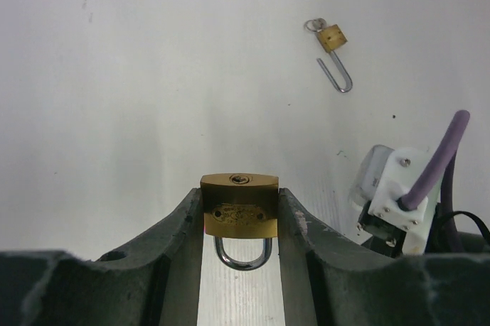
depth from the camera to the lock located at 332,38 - 0.37 m
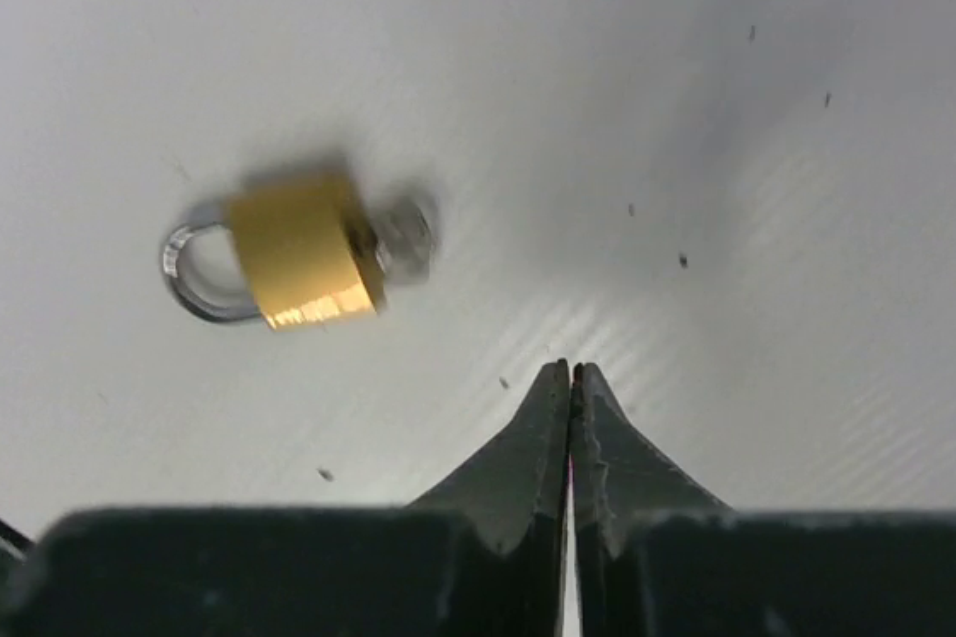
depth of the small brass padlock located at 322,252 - 0.18 m
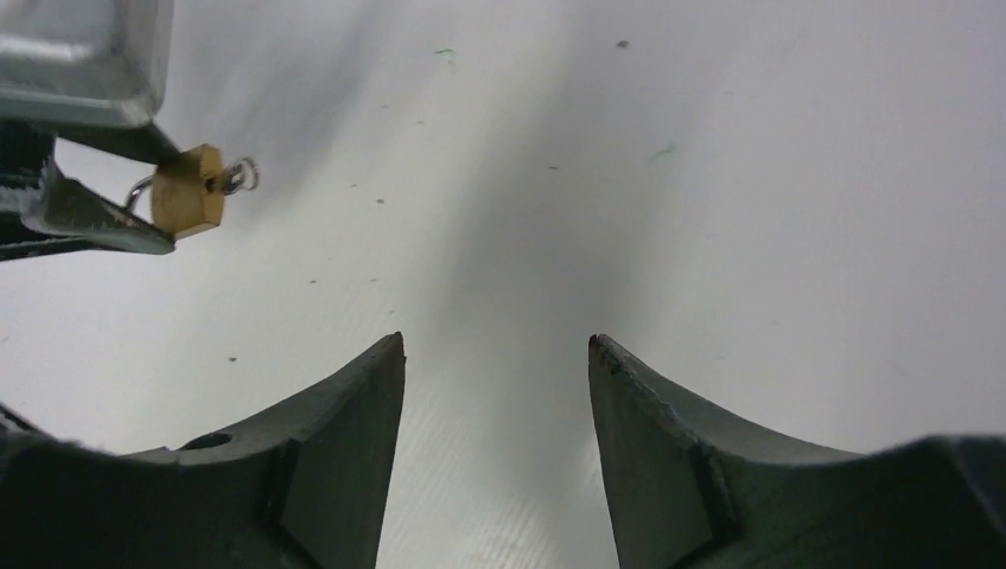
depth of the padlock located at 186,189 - 0.22 m
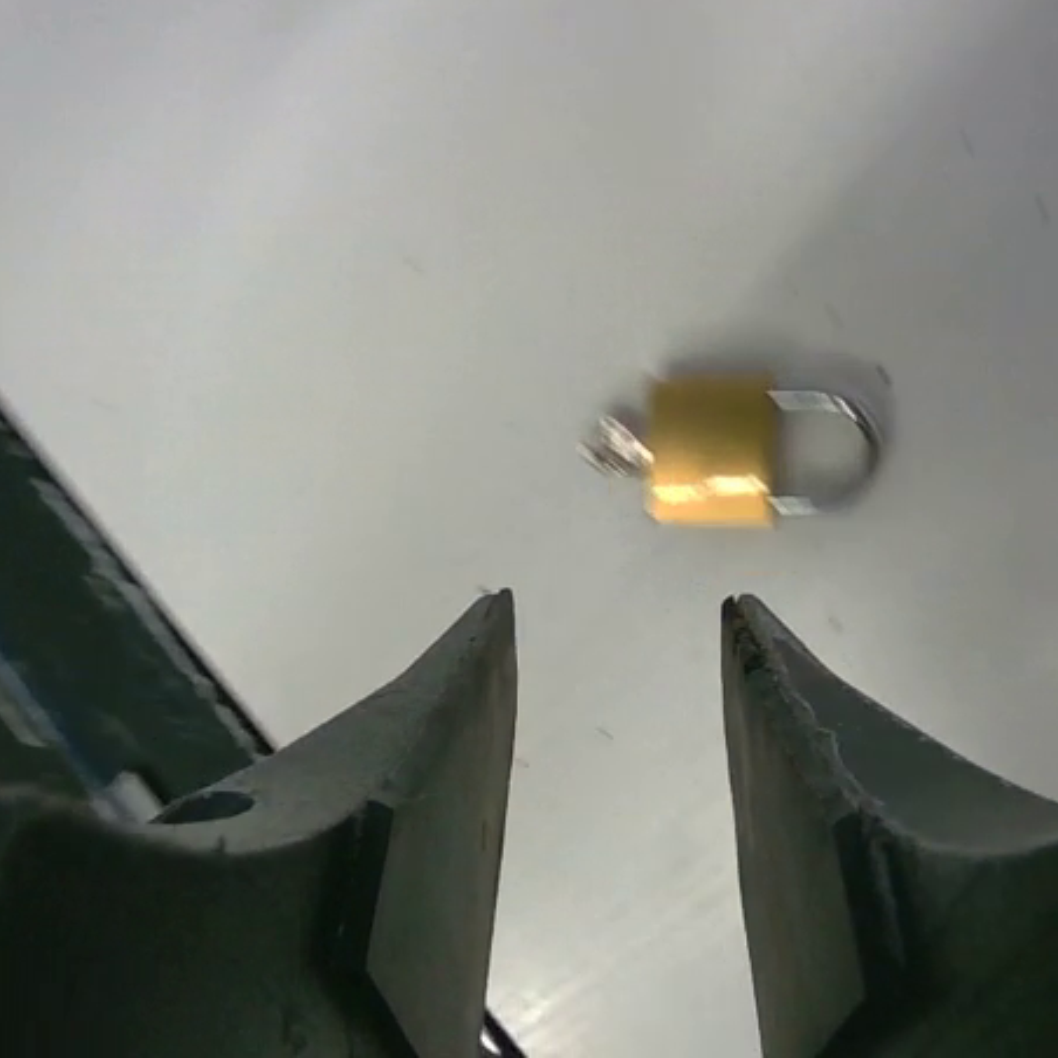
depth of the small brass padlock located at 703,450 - 0.25 m
